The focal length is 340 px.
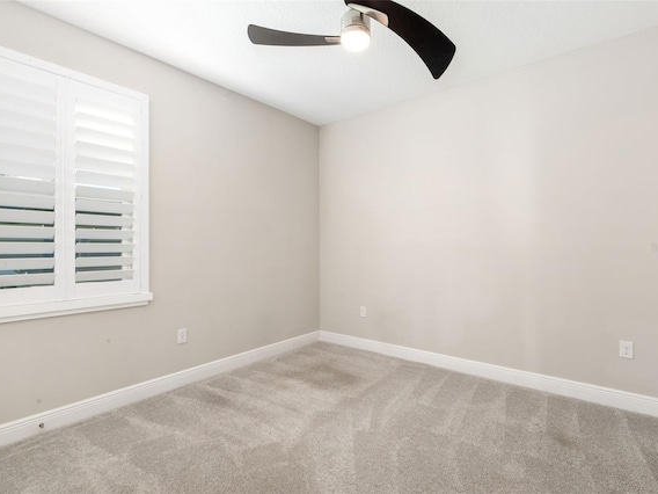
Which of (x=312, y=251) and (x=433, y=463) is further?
(x=312, y=251)

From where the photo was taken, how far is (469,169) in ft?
10.00

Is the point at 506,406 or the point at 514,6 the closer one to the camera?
the point at 514,6

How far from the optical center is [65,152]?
2.14 metres

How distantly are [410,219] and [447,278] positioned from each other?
67 cm

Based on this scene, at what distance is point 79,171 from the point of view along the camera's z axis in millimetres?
2199

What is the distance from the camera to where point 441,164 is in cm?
320

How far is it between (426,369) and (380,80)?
258cm

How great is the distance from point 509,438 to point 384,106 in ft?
9.83

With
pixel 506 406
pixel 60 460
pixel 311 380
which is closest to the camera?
pixel 60 460

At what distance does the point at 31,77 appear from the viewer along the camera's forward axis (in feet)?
6.60

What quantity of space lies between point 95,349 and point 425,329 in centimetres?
270

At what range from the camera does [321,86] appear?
9.99 ft

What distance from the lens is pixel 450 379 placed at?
115 inches

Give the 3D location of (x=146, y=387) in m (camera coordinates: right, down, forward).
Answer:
(-1.36, 1.05, 2.53)

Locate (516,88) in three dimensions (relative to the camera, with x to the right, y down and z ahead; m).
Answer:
(1.51, -1.28, 2.81)

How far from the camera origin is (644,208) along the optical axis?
7.67 feet

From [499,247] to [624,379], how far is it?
3.93 feet

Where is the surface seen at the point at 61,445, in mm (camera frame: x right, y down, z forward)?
(-1516, 1128, 1918)

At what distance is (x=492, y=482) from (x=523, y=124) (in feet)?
8.24

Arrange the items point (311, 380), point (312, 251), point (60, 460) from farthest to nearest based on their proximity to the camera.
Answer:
point (312, 251) > point (311, 380) > point (60, 460)

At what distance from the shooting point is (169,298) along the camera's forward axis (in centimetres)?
269
